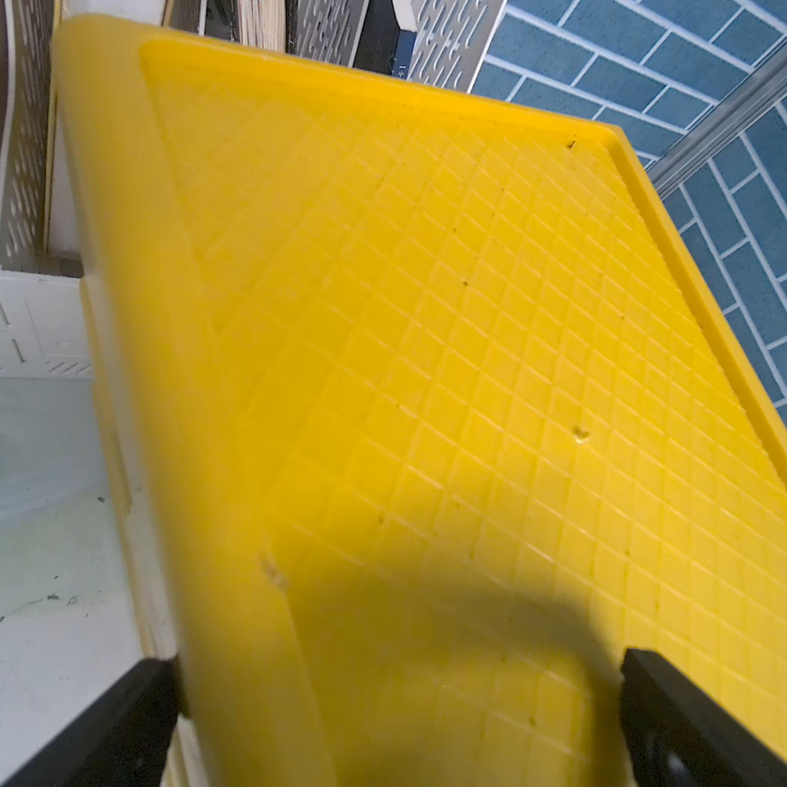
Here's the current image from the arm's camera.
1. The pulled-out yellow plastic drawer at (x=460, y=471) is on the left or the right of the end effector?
To reach the pulled-out yellow plastic drawer at (x=460, y=471), the hand has to go right.
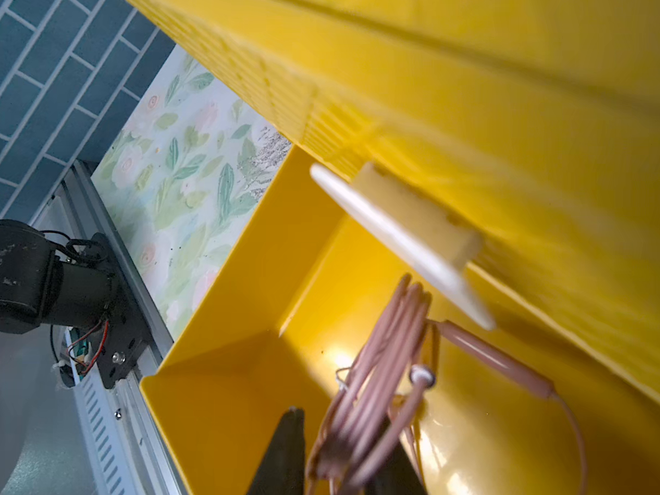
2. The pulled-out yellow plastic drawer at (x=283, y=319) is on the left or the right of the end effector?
To reach the pulled-out yellow plastic drawer at (x=283, y=319), the hand has to go left.
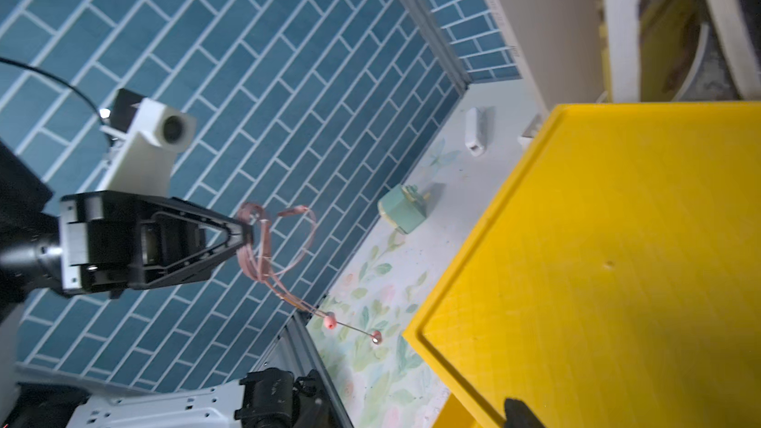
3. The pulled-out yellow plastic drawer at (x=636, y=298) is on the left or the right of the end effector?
To reach the pulled-out yellow plastic drawer at (x=636, y=298), the hand has to go right.
